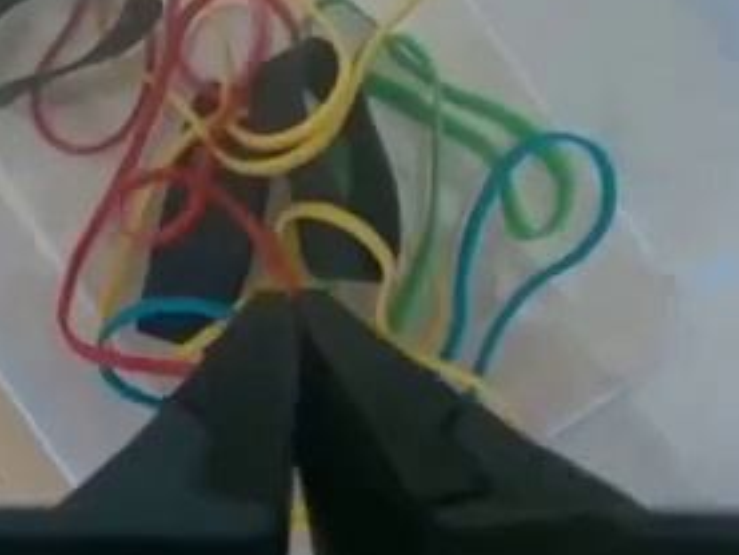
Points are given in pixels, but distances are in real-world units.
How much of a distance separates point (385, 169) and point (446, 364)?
0.174ft

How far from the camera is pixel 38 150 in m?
0.205

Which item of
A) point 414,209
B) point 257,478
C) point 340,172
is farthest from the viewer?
point 414,209

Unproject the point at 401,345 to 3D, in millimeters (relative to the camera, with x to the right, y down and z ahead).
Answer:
(7, 16, 216)

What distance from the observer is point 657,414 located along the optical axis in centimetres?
22.5

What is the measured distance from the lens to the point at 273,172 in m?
0.186

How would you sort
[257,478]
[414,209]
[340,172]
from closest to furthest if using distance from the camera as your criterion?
1. [257,478]
2. [340,172]
3. [414,209]

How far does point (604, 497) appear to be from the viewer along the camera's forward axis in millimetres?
66

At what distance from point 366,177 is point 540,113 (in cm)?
5.2

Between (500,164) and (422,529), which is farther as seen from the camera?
(500,164)

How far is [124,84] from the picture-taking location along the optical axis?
0.205 meters

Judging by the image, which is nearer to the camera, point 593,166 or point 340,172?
point 340,172

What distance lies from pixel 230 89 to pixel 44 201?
56mm

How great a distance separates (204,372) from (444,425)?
0.022 meters

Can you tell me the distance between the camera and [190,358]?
20.2cm

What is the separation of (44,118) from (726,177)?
16.4cm

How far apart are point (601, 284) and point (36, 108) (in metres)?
0.144

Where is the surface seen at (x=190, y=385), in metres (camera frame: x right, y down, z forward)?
(-0.016, 0.010, 0.077)

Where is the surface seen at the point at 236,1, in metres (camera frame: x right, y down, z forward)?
(-0.032, -0.067, 0.205)

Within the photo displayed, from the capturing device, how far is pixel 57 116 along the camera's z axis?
0.204 m

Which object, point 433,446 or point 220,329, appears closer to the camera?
point 433,446

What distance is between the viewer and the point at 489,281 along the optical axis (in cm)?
21.8

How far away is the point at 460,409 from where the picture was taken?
7.7cm
